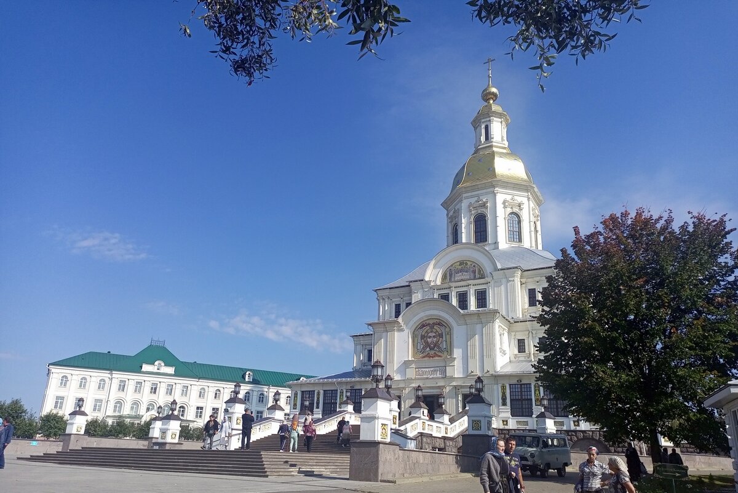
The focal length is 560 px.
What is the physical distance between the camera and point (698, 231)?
62.1ft

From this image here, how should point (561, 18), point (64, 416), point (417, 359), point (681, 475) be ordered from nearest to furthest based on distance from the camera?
point (561, 18) → point (681, 475) → point (417, 359) → point (64, 416)

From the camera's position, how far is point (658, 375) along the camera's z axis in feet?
57.1

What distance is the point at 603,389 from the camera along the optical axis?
17.2 meters

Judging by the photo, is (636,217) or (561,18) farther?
(636,217)

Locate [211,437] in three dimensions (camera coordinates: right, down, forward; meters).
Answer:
(-6.91, 8.38, 24.56)

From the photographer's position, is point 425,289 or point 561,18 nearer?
point 561,18

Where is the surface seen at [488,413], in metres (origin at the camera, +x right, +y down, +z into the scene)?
(4.61, 6.42, 21.59)

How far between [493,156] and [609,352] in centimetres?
3285

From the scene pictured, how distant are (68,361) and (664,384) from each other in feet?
225

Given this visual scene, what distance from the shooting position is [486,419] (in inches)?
850

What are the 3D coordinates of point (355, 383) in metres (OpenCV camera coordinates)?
(-0.94, 9.77, 39.91)

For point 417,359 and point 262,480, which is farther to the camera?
point 417,359

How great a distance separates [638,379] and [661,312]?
7.22 feet

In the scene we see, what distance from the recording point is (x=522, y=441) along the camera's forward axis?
21.1 m

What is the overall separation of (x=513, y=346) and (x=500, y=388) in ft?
15.5

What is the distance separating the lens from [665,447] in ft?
79.4

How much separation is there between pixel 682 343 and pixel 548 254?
28868 millimetres

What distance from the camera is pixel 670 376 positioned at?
1686 cm

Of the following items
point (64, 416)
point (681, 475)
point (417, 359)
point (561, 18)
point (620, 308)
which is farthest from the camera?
point (64, 416)

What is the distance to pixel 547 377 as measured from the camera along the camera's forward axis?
19.8 metres

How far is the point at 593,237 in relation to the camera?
2038 cm

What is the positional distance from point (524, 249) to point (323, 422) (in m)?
23.0
